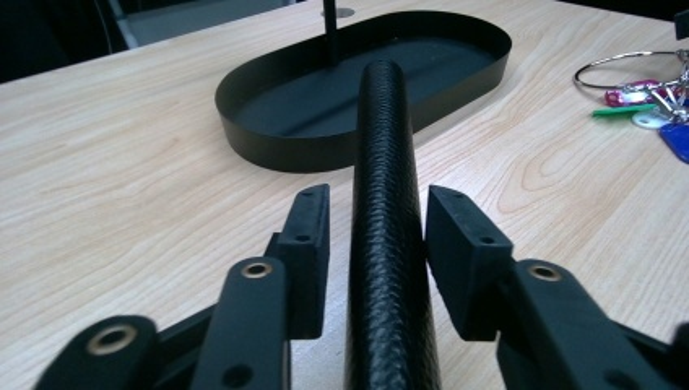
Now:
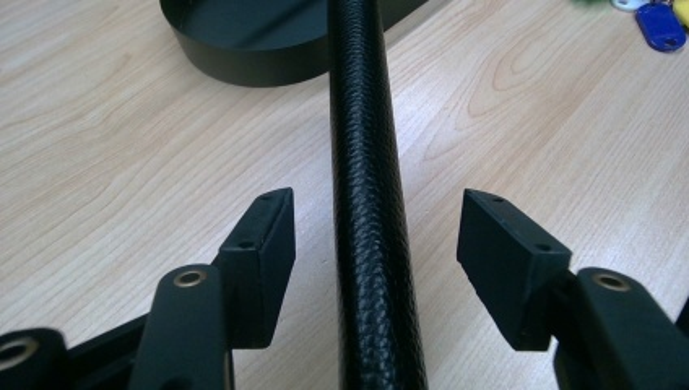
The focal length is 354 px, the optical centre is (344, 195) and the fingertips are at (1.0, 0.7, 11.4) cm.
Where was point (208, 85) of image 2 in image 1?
[244, 167]
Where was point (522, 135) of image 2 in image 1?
[557, 235]
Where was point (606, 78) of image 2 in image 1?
[641, 186]
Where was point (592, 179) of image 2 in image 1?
[643, 287]
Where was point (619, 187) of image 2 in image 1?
[678, 299]
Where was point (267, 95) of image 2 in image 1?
[297, 180]
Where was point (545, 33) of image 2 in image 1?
[570, 143]
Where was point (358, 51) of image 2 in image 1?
[385, 124]
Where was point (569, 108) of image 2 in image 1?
[605, 211]
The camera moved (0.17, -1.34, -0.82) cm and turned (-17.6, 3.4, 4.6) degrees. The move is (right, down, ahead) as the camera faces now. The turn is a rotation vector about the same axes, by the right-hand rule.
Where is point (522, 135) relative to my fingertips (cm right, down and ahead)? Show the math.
Same point in image 1: (557, 235)
Lens distortion: small
Corrected for the turn = (557, 235) rotated by (17.6, -3.4, -4.6) degrees = (531, 109)
Shift in y = 109 - 135 = -26 px
Pixels from centre = 109 - 195 = -86 px
Depth = (focal length * move down - pixels from centre * move ahead) / shift = (354 * (-1.34) - (-86) * (-0.82)) / (-26) = (-474.36 - 70.52) / (-26) = -544.88 / (-26) = 21.0 cm
Right of the camera = (x - centre x) * depth / focal length = (522 - 344) * 21.0 / 354 = 10.6 cm
Down from the camera = (y - centre y) * depth / focal length = (135 - 195) * 21.0 / 354 = -3.6 cm
From the fingertips = (right, down, depth) - fingertips = (10.6, -3.6, 21.0) - (1.0, 0.7, 11.4) = (9.6, -4.3, 9.6) cm
Between the fingers? no
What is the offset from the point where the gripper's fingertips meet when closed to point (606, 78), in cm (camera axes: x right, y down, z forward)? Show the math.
Same point in image 1: (641, 186)
Lens distortion: small
Corrected for the turn = (641, 186) rotated by (17.6, -3.4, -4.6) degrees = (619, 52)
Shift in y = 52 - 78 = -26 px
Pixels from centre = 52 - 195 = -143 px
Depth = (focal length * move down - pixels from centre * move ahead) / shift = (354 * (-1.34) - (-143) * (-0.82)) / (-26) = (-474.36 - 117.26) / (-26) = -591.62 / (-26) = 22.8 cm
Right of the camera: about 17.1 cm
Down from the camera: about -7.6 cm
From the fingertips = (right, down, depth) - fingertips = (17.1, -7.6, 22.8) - (1.0, 0.7, 11.4) = (16.1, -8.3, 11.4) cm
Between the fingers? no
